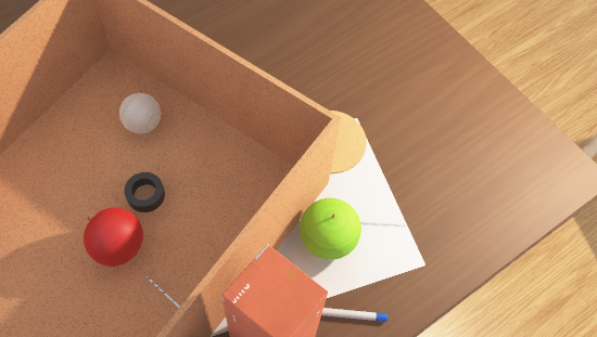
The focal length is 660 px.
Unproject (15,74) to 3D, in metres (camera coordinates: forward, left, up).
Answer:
(0.843, 0.366, 0.122)

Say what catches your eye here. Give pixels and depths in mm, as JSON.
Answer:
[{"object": "box", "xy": [272, 313], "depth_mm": 596}]

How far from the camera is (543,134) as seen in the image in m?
0.96

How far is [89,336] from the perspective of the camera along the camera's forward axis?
2.603 ft

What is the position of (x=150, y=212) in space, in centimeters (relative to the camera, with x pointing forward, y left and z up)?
(87.3, 19.8, -5.9)

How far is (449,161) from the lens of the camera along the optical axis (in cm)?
93.4

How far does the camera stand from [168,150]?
3.014ft

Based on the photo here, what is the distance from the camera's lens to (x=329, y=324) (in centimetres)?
81.8

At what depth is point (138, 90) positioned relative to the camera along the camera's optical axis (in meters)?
0.96

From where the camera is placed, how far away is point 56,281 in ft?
2.70

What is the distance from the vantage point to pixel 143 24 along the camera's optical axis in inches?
34.08
